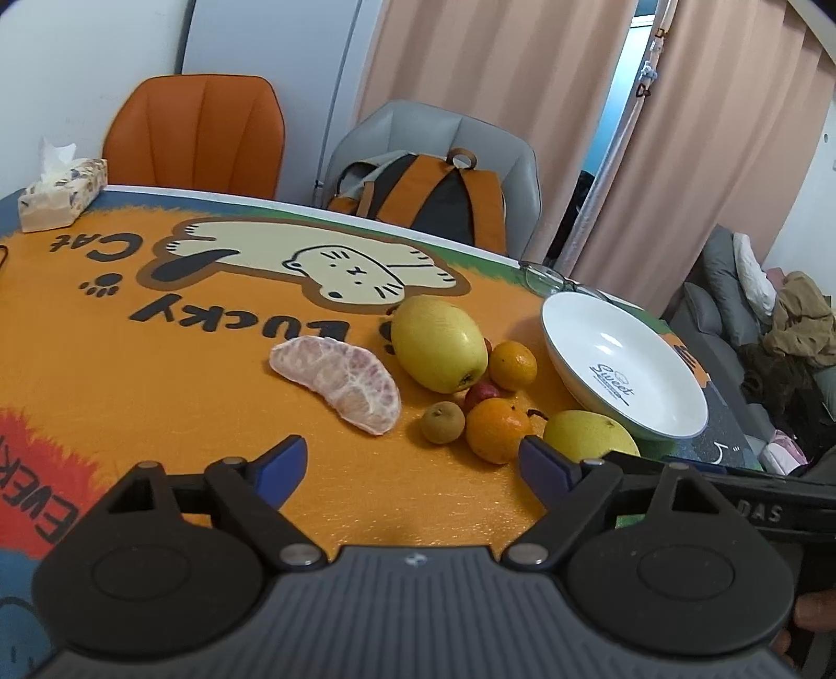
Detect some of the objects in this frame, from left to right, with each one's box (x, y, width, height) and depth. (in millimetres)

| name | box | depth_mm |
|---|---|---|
| orange leather chair | [103, 75, 182, 124] | 786 |
| peeled pomelo segment | [269, 336, 132, 99] | 247 |
| gray leather chair | [322, 100, 219, 159] | 780 |
| orange black backpack | [328, 148, 179, 107] | 722 |
| yellow-green pear | [391, 295, 97, 99] | 251 |
| small brown fruit | [420, 401, 46, 43] | 234 |
| dark red fruit | [463, 380, 38, 33] | 264 |
| clear eyeglasses | [520, 261, 90, 41] | 471 |
| white bowl | [541, 292, 167, 148] | 375 |
| yellow-green pear | [543, 411, 97, 52] | 215 |
| gray sofa | [669, 225, 106, 217] | 1592 |

